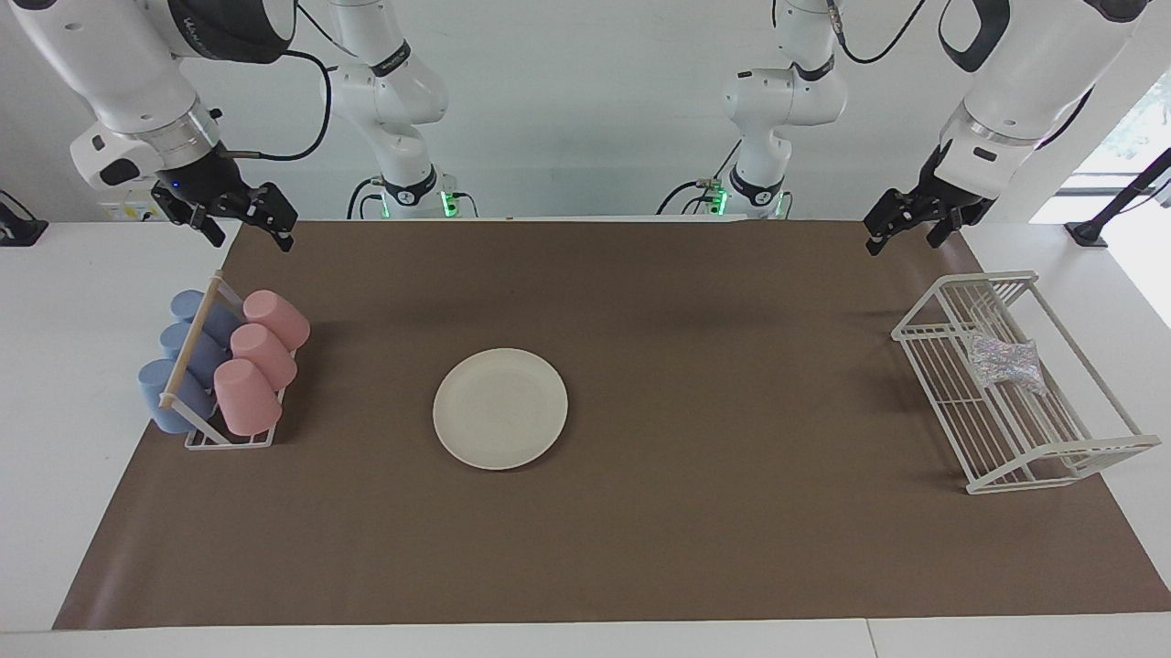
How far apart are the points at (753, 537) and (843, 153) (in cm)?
152.4
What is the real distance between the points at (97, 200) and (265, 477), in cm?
162.6
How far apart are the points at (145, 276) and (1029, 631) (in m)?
1.639
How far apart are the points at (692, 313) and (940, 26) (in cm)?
60.4
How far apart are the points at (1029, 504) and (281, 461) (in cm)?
120.5
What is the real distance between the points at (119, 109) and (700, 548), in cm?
86.6
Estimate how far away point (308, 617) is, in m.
0.780
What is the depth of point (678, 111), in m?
1.752
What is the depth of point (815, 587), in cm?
81.1
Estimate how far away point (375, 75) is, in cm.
106.7
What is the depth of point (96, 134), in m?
0.551
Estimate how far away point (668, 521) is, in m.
0.867
